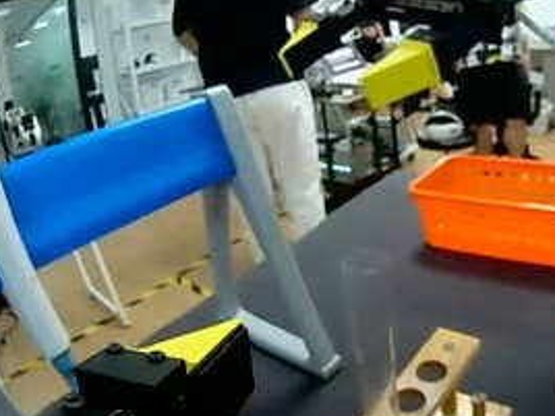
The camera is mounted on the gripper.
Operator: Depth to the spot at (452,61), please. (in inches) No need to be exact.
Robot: Its depth is about 8in.
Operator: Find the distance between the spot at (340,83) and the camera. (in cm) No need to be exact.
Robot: Its depth is about 218cm.
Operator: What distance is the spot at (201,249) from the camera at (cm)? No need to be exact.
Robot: About 249cm from the camera.
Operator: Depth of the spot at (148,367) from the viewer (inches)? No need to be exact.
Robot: The camera is 3in from the spot at (148,367).
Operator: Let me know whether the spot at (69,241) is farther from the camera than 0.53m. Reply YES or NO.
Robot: NO
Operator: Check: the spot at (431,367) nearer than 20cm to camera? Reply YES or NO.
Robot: NO
